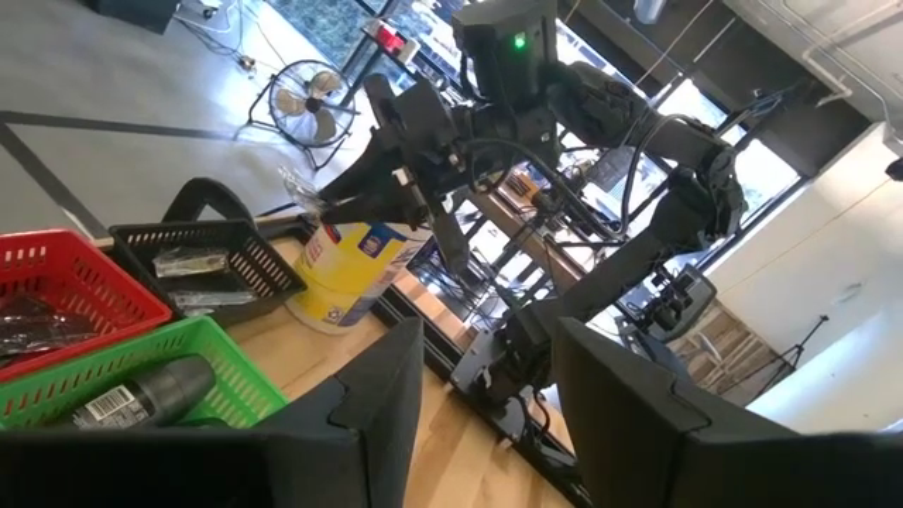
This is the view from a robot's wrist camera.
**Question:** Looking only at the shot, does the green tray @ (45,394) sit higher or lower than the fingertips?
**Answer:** lower

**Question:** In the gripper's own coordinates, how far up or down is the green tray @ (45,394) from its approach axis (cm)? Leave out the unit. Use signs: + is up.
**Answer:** -11.2

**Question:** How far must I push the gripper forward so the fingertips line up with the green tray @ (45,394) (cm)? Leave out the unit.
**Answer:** 12.7

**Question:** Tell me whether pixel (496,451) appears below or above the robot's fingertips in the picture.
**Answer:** below

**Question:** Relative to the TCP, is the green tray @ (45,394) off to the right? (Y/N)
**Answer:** N

